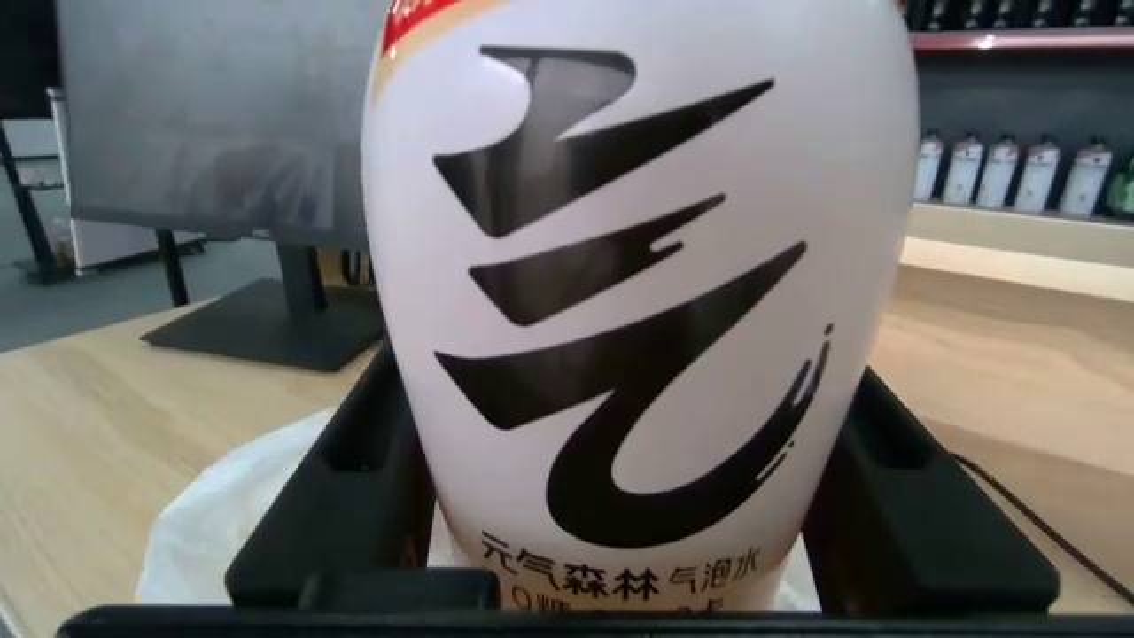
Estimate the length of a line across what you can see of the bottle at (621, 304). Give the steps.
Real size ≈ 5.8 cm
Endpoints: (383, 304), (881, 304)
Size in the image = 881 - 383 = 498 px
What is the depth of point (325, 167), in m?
0.538
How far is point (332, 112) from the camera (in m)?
0.527
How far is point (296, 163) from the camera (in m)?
0.544
